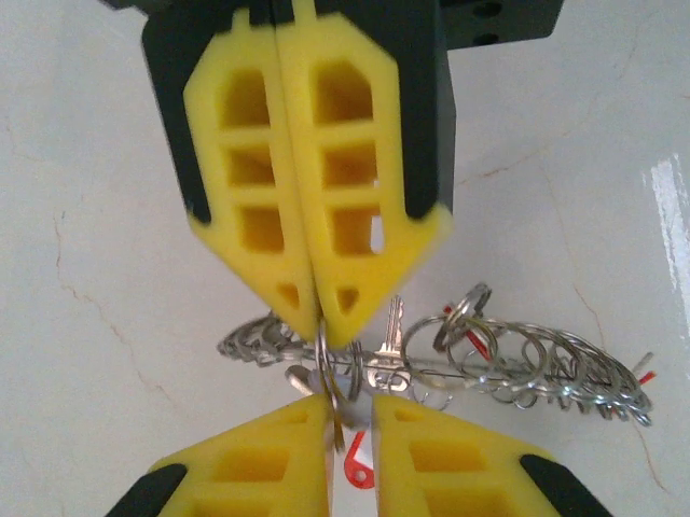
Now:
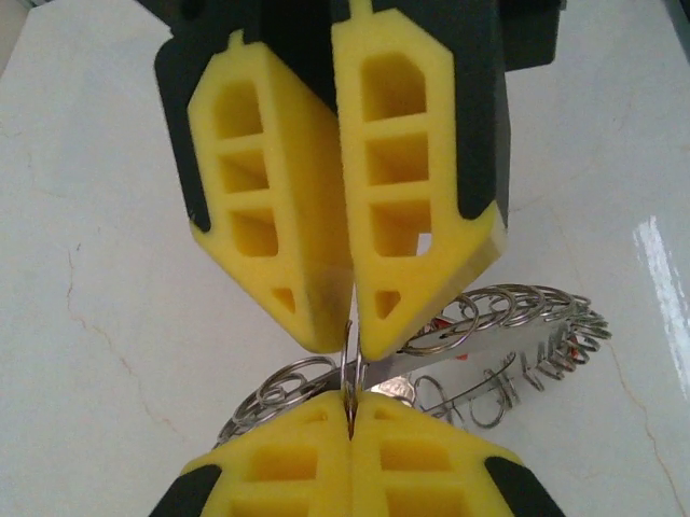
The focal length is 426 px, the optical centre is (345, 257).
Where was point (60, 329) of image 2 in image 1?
[52, 298]
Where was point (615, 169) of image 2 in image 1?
[611, 123]
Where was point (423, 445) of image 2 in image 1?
on the gripper
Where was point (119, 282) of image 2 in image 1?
[105, 250]
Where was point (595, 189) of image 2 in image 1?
[589, 145]
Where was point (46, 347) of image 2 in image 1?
[40, 316]
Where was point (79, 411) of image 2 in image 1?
[76, 378]
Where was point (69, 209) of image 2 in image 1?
[52, 175]
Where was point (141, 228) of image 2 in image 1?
[124, 194]
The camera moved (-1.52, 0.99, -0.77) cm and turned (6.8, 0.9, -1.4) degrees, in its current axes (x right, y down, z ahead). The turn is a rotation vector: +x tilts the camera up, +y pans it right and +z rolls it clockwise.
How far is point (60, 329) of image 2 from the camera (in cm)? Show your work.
Same point in image 1: (52, 298)
Lens distortion: small
Without the rotation = (52, 298) rotated by (-6.8, -0.9, 1.4) degrees = (35, 343)
Shift in x = 35 - 60 = -25 px
Pixels from centre = 35 - 345 = -310 px
Depth = (focal length * move right - pixels from centre * move ahead) / shift = (426 * (-1.52) - (-310) * (-0.77)) / (-25) = (-647.52 - 238.7) / (-25) = -886.22 / (-25) = 35.4 cm
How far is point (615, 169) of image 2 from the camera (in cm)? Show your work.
Same point in image 1: (611, 123)
Lens distortion: small
Without the rotation = (611, 123) rotated by (-6.8, -0.9, 1.4) degrees = (597, 184)
Shift in x = 597 - 615 = -18 px
Pixels from centre = 597 - 345 = 252 px
Depth = (focal length * move right - pixels from centre * move ahead) / shift = (426 * (-1.52) - 252 * (-0.77)) / (-18) = (-647.52 - (-194.04)) / (-18) = -453.48 / (-18) = 25.2 cm
